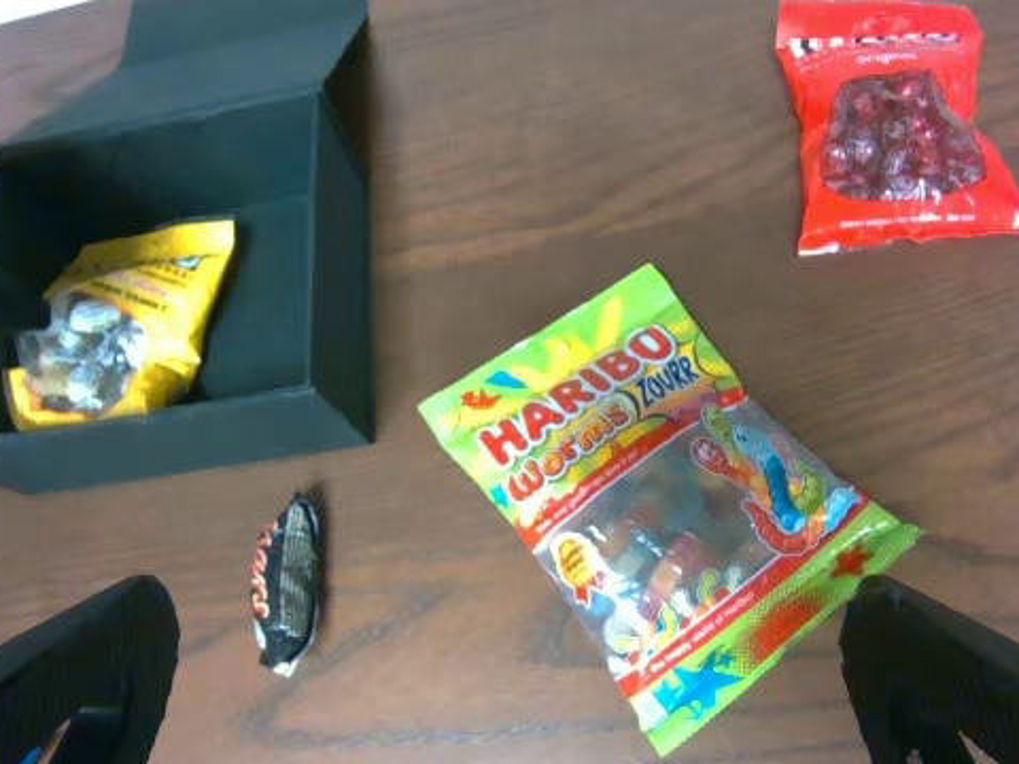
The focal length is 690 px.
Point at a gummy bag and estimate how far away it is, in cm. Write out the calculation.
Pixel: (703, 540)
Edge pixels: (551, 325), (789, 642)
Apparent span = sqrt((789 - 551)^2 + (642 - 325)^2) = 396 px
Real span: about 18.0 cm
Distance = focal length * real span / apparent span = 690 * 18.0 / 396 = 31.4 cm
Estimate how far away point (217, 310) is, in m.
0.416
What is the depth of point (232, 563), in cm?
35.1
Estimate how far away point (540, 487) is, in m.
0.313
